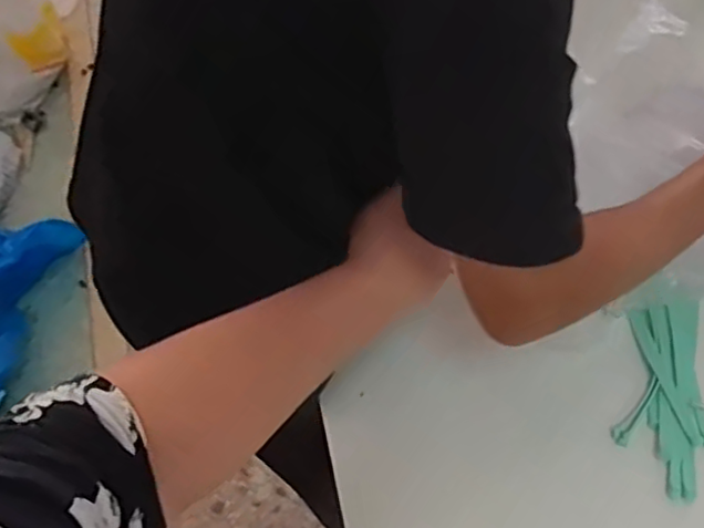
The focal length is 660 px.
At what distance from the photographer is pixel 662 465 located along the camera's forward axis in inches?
19.58

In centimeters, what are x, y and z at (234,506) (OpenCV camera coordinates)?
(-21.8, 47.4, 133.2)

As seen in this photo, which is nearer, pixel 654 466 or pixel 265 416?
pixel 265 416

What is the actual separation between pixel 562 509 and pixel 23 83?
1.887 meters

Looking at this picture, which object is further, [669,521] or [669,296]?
[669,296]

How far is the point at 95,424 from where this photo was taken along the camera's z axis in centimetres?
33.8

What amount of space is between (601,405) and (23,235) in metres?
1.398

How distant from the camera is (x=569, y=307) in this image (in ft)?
1.308

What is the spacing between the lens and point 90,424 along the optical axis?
1.107 feet

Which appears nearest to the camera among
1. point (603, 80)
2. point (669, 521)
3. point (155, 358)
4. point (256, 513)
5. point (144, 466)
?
point (144, 466)

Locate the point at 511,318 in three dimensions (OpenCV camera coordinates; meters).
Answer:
(0.100, 0.034, 0.398)

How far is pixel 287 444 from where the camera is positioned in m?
0.580

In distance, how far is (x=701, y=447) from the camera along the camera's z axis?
49.6 cm

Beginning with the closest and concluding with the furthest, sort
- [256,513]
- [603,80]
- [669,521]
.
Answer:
[669,521] → [603,80] → [256,513]

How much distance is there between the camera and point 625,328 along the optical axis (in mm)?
546

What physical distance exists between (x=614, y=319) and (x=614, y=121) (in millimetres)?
173

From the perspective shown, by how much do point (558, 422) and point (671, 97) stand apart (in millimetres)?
312

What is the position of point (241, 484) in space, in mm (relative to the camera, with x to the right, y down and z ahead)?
(-204, 433, 1339)

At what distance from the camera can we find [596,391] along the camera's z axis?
53.2 centimetres

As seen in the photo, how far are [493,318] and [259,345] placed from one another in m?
0.149

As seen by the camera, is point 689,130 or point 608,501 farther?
point 689,130

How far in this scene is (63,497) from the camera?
29.3 cm

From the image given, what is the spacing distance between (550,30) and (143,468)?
12.26 inches
